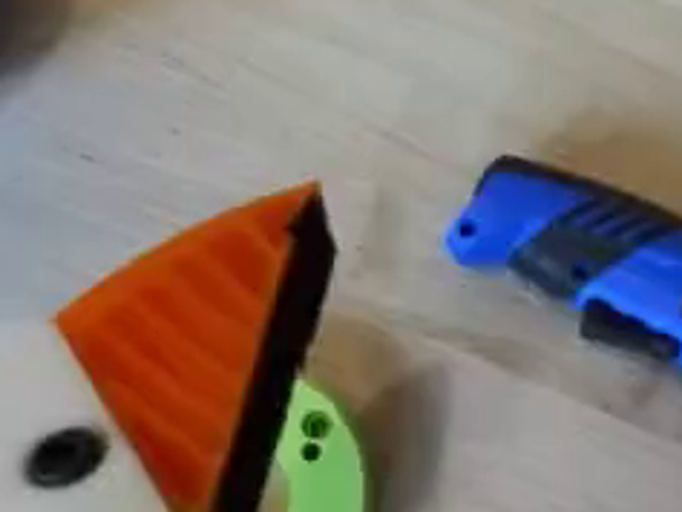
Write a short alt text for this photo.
Gripper above colorful objects on a wooden surface
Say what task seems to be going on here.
A gripper seems to be moving over objects on a wooden surface, perhaps to pick one up.
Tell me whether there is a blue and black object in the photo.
Yes, a blue and black object is at the right.
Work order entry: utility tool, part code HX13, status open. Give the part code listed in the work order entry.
HX13
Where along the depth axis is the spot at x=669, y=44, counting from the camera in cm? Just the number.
43.0
